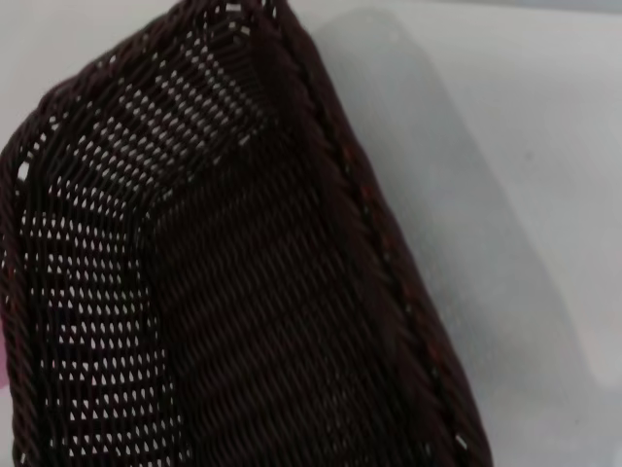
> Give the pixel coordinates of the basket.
(224, 293)
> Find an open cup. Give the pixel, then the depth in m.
Open cup not found.
